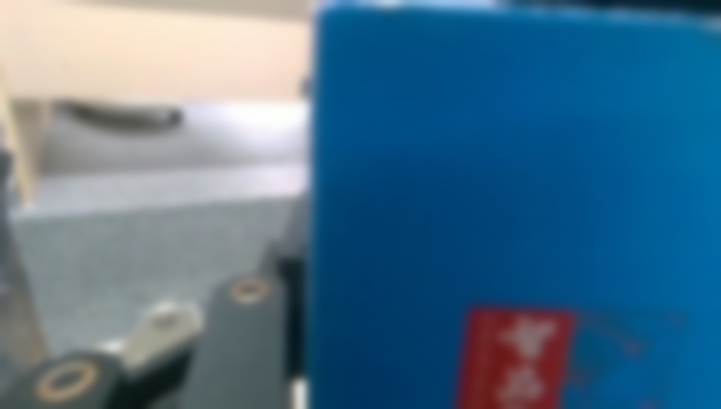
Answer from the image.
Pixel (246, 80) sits 137 cm from the camera.
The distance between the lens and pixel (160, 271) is 123 cm.
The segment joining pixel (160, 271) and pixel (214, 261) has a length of 14 cm.
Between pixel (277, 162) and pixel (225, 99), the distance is 43 cm.
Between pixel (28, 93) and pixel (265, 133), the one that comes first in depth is pixel (28, 93).
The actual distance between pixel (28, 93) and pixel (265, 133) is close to 88 cm.
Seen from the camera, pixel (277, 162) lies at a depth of 177 cm.
